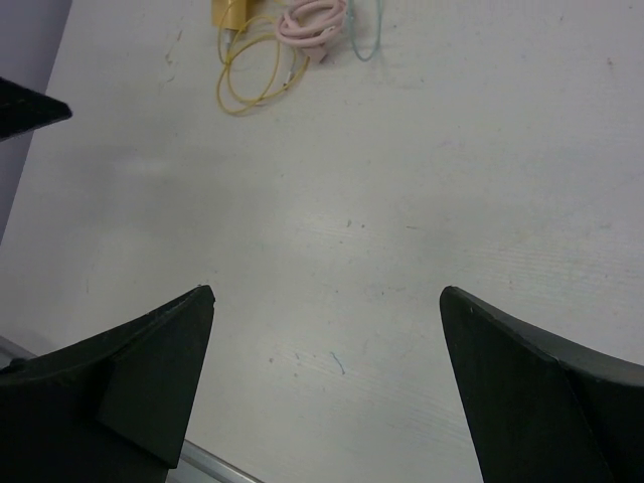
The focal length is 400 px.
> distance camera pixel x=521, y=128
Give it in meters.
It's about 0.337 meters away.
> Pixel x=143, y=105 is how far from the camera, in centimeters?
Looks like 56.5 centimeters.
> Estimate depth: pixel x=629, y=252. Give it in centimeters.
29.0 centimeters from the camera.
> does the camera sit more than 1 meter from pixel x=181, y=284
No
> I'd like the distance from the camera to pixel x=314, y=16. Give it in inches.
I'd estimate 17.8 inches.
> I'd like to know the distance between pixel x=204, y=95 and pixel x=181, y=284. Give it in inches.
Somewhere around 9.7 inches.
